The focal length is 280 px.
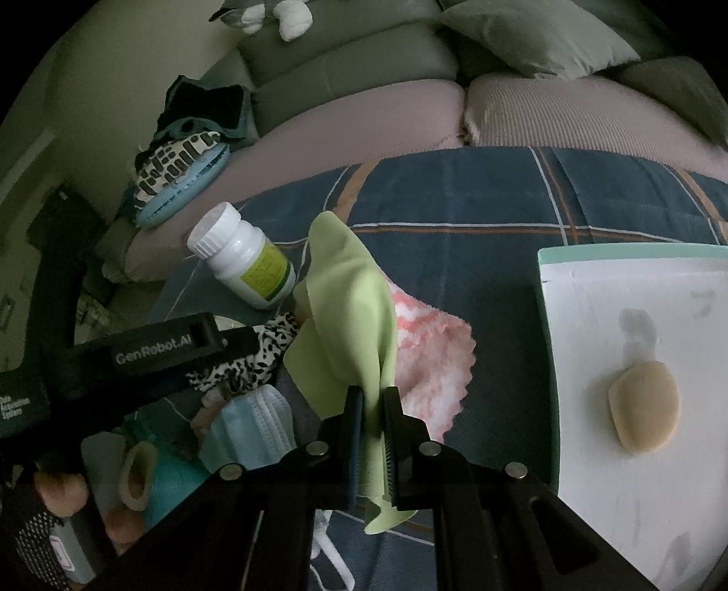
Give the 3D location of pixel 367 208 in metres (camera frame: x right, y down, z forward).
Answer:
(-0.001, -0.112, 0.263)

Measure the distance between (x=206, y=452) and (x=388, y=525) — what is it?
0.12 m

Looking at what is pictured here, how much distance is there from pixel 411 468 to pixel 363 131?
0.53 metres

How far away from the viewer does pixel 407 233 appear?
8.90 inches

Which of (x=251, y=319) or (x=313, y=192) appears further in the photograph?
(x=313, y=192)

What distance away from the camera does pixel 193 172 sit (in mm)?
704

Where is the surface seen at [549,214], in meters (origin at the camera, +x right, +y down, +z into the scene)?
(0.146, -0.087, 0.181)

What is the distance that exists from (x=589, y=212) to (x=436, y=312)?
0.541 feet

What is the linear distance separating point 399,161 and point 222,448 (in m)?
0.34

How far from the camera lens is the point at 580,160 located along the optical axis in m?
0.20

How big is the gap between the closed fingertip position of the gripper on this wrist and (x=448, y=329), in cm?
6.3

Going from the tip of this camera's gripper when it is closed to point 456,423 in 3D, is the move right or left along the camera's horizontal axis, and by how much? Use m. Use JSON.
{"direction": "right", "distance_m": 0.047}

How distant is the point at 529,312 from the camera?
0.15m

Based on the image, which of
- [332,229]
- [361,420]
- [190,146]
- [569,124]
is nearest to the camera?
[361,420]

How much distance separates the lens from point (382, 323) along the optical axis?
13.3 centimetres

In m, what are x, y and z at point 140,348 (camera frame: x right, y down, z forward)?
(-0.090, 0.011, 0.083)

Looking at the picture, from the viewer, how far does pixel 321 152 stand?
44.1 cm

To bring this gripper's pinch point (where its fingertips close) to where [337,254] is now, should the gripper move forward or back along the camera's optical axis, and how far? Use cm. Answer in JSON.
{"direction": "forward", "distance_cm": 2.3}

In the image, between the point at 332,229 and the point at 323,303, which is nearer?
the point at 323,303

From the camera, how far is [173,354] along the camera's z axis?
0.314ft

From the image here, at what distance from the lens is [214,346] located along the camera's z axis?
110 millimetres

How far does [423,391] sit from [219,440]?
0.12 m

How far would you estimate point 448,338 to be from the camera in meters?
0.16

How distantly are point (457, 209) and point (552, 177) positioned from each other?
4.28 inches

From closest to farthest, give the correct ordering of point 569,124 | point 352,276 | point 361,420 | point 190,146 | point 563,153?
point 361,420 → point 352,276 → point 563,153 → point 569,124 → point 190,146

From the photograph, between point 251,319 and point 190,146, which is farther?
point 190,146

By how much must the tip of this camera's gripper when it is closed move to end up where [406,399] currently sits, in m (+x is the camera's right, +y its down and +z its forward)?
(0.018, 0.005, 0.014)
